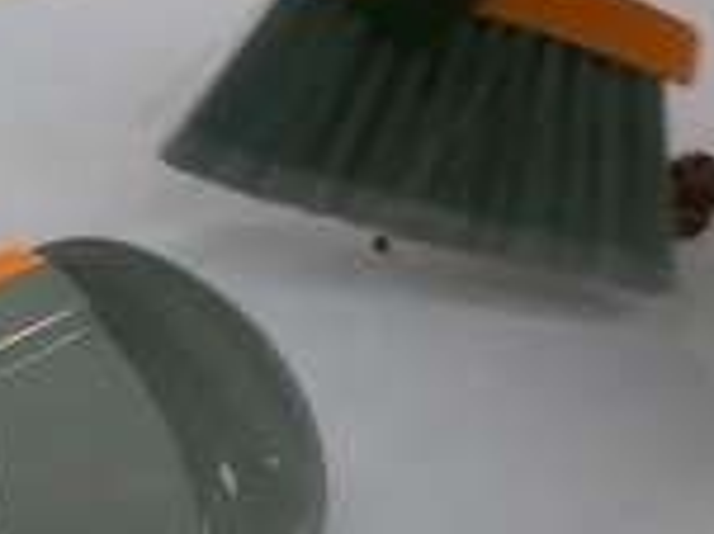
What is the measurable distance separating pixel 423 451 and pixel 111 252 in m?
0.094

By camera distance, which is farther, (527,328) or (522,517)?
(527,328)

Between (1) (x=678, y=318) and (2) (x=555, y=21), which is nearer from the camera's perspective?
(2) (x=555, y=21)

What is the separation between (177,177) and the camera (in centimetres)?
32.9

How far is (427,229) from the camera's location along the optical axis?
26.4 cm

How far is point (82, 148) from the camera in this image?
335mm

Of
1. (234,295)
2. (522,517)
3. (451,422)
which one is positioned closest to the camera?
(522,517)

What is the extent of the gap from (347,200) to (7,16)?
21.5cm

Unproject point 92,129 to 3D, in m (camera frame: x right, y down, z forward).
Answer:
(-0.088, -0.045, 0.345)

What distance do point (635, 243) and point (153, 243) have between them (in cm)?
13.5

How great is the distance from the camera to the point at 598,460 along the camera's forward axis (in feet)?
0.815

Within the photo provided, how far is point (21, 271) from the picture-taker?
270 millimetres

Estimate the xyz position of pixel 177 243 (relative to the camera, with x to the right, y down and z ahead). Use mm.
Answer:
(-52, -7, 300)

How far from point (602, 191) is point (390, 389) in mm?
75

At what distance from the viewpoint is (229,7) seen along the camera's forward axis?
449mm

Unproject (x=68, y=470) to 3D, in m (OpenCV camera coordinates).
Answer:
(-0.062, 0.044, 0.221)

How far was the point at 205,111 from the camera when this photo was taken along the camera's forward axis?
0.886 feet

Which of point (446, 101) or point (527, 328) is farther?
point (527, 328)

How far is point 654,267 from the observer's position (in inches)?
10.59

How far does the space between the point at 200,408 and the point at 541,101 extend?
116 mm

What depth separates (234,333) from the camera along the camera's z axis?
0.229 metres

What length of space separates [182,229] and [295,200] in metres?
0.055

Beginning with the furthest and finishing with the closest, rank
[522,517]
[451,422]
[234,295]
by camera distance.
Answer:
[234,295] → [451,422] → [522,517]
